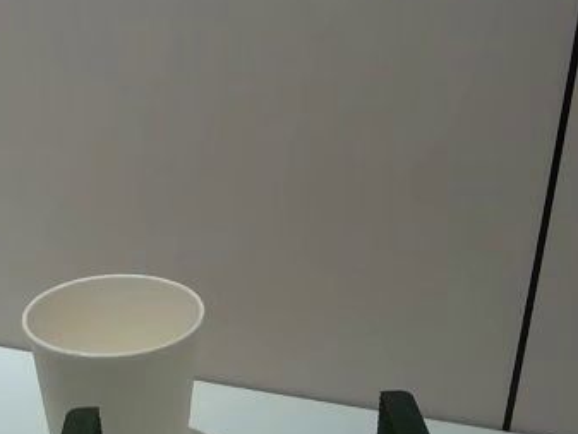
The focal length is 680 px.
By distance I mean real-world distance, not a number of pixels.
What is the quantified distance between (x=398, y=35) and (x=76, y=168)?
22.5 cm

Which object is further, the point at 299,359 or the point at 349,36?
the point at 299,359

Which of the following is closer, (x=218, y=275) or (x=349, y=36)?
(x=349, y=36)

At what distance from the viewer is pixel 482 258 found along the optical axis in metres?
0.411

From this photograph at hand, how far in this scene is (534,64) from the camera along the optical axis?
36.5 centimetres

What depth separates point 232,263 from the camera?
1.465 ft

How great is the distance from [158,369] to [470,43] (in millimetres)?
233

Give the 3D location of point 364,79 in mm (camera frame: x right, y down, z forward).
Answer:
(42, -77, 386)

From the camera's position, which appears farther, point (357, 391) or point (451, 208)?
point (357, 391)

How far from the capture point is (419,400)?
455mm

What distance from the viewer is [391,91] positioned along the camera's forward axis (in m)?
0.385

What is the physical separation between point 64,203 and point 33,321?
0.489ft

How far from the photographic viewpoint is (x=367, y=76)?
0.385 m

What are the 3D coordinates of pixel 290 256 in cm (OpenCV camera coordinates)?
(0.0, 2.5, 43.6)

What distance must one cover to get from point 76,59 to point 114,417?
0.755ft

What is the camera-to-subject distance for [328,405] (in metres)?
0.460

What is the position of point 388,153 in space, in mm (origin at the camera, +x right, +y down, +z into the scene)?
(57, -37, 399)

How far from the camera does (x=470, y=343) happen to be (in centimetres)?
43.3

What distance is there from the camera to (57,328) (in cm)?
34.4

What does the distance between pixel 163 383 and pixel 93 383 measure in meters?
0.034

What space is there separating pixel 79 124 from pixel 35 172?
53 mm
